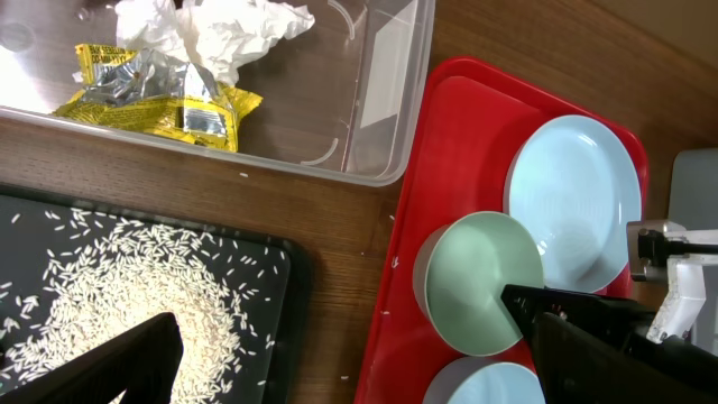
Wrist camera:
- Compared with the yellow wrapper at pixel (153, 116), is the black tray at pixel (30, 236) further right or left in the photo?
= left
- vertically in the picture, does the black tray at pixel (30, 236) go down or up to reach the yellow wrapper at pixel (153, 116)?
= up
